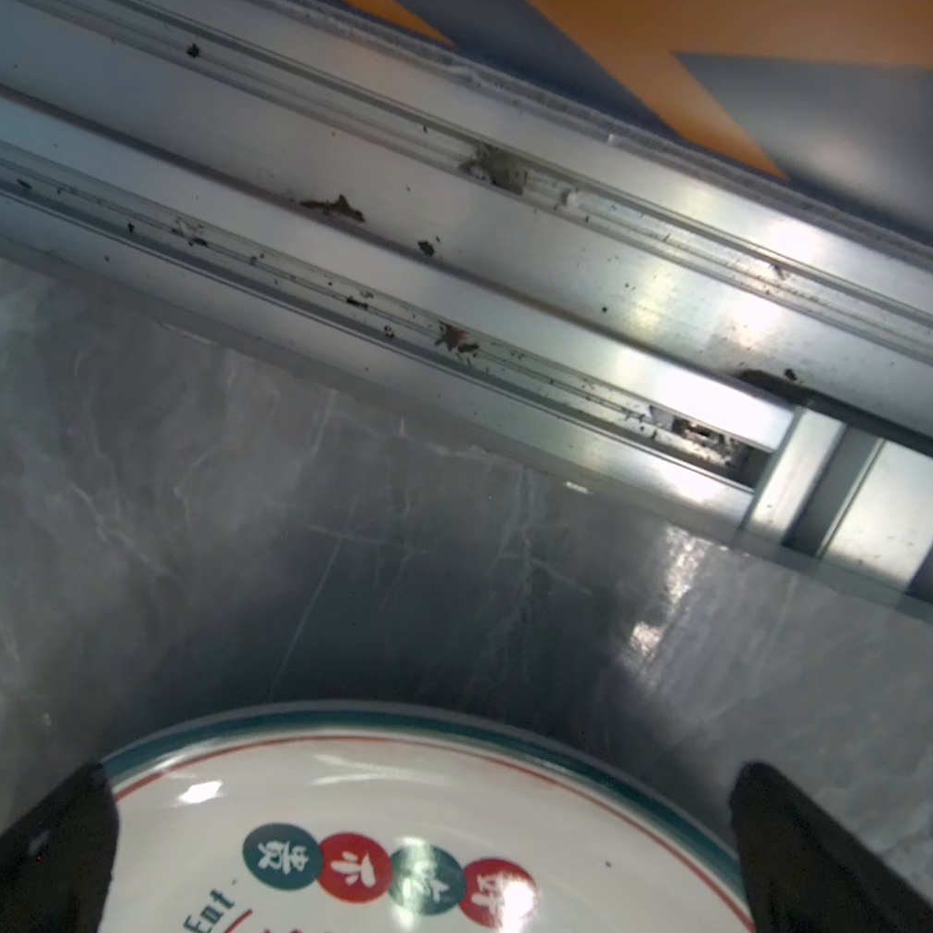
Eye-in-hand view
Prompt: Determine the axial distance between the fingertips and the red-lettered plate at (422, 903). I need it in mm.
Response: 21 millimeters more.

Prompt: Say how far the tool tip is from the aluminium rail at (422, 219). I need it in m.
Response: That's about 0.097 meters.

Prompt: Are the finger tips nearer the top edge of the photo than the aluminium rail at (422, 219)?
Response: No.

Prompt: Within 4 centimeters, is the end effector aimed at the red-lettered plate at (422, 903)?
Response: No.

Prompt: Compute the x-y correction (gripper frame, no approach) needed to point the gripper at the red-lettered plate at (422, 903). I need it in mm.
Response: You'd move 1 millimeter left and 64 millimeters down.

